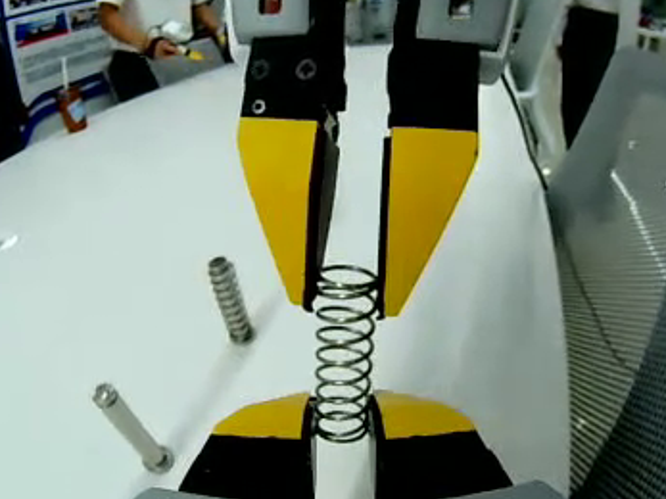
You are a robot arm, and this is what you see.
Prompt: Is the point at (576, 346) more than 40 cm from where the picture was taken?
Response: no

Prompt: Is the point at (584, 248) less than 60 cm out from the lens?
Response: yes

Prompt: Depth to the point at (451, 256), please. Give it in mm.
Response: 292 mm

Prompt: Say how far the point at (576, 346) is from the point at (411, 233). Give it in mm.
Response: 192 mm

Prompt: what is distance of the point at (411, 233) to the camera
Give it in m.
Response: 0.091 m

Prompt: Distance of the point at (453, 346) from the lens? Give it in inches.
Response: 8.7 in

